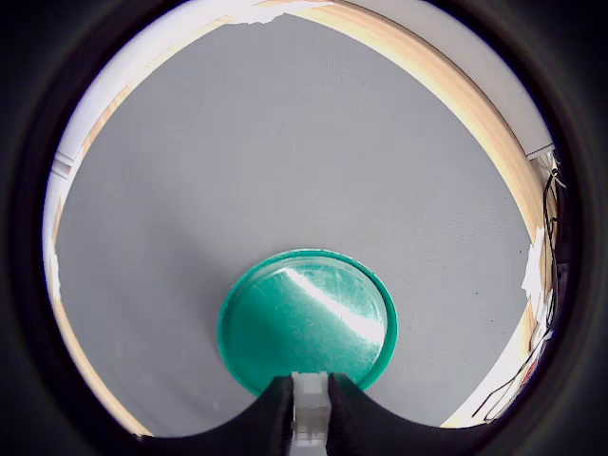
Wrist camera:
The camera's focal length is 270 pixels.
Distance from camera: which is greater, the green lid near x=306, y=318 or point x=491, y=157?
point x=491, y=157
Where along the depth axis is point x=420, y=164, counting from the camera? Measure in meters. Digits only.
0.135
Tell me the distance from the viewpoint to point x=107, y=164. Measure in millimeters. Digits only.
123
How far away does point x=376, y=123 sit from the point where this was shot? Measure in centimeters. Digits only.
13.6
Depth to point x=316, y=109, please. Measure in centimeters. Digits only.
13.5
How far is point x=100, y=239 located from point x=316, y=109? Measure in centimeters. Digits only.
16.3
